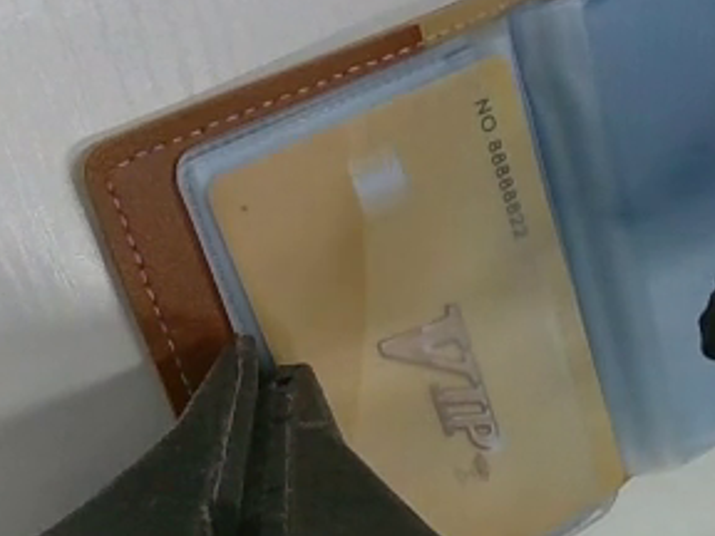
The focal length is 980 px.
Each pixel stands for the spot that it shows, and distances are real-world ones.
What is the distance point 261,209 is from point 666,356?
0.08 m

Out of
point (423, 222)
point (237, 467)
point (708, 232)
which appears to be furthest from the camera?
point (708, 232)

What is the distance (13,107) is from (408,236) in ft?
0.21

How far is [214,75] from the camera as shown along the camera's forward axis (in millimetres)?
144

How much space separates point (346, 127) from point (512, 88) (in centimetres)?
3.1

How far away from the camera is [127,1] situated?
0.445 ft

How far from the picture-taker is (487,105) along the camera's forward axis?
16.0 cm

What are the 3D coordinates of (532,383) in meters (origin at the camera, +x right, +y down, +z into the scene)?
(0.031, 0.020, 0.173)

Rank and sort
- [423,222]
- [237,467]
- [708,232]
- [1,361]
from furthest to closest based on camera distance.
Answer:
[708,232], [423,222], [1,361], [237,467]

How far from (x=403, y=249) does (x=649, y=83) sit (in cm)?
5.4

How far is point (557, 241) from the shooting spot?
17.1 centimetres

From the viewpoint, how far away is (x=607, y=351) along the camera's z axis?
179 mm

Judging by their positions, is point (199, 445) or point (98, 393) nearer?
point (199, 445)

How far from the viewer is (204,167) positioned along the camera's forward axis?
0.460ft

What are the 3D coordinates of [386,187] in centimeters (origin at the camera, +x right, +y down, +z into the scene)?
(0.4, -1.3, 15.3)

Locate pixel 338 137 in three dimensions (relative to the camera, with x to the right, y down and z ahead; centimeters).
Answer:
(-0.3, -2.0, 14.9)

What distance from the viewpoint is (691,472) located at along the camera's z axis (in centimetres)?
21.8

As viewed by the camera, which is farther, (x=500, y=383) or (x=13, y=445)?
(x=500, y=383)

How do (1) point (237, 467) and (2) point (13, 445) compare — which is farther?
(2) point (13, 445)

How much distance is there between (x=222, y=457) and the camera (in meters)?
0.10

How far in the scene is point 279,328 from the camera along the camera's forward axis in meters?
0.15

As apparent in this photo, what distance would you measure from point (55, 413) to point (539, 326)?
0.272ft

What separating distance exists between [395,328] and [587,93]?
0.05 metres
